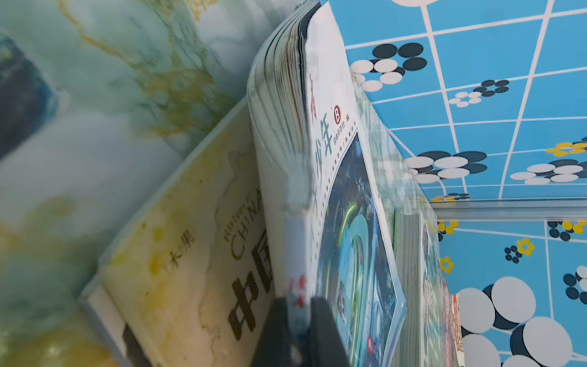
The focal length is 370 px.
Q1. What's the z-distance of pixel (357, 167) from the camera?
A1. 21.4 centimetres

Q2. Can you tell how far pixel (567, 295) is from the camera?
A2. 77.7 centimetres

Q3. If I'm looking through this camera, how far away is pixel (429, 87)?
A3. 42.5 centimetres

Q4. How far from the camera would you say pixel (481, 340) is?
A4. 82.4 centimetres

